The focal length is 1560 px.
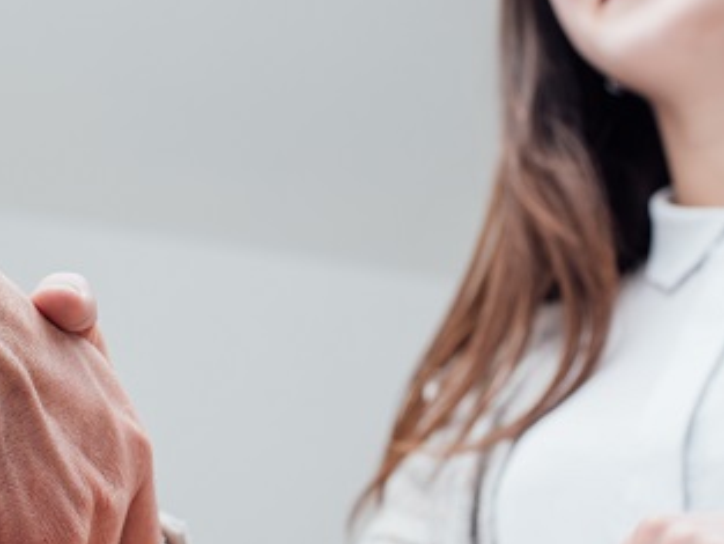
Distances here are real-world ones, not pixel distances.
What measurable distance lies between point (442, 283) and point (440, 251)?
151 millimetres

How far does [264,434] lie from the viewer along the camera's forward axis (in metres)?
3.35

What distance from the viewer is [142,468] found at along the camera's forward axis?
2.40 ft

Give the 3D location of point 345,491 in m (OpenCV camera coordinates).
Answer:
(-0.03, 0.47, 3.33)

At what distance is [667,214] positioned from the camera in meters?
1.15

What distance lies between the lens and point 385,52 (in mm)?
2892

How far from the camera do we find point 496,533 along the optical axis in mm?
1004

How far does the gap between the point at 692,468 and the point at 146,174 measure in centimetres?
246

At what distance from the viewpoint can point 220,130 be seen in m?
3.12

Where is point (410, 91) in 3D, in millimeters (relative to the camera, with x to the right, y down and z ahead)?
(91, -338, 2988)

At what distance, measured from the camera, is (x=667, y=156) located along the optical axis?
128cm

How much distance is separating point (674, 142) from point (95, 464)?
64cm

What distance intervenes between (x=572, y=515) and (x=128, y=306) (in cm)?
255

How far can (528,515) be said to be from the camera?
38.2 inches

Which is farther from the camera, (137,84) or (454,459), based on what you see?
(137,84)

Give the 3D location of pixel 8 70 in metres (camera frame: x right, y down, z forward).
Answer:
(-0.67, -0.38, 2.97)

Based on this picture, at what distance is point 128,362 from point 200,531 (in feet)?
1.37

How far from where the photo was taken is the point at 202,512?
3237 millimetres

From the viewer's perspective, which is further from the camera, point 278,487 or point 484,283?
point 278,487

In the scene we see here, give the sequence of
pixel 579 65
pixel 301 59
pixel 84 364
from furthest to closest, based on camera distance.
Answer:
1. pixel 301 59
2. pixel 579 65
3. pixel 84 364

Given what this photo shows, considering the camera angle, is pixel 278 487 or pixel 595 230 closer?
pixel 595 230

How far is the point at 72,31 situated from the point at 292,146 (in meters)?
0.51

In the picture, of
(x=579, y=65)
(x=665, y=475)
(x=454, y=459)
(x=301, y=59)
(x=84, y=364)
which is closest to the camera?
(x=84, y=364)
